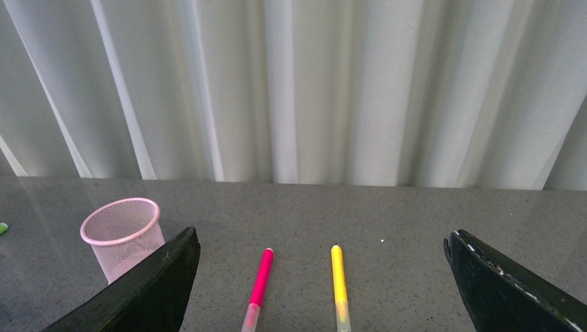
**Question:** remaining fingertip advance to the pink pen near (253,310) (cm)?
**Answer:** 14.8 centimetres.

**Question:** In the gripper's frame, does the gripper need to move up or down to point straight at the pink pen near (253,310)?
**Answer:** Down.

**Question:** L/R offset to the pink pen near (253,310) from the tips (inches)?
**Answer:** Left 2.3 inches.

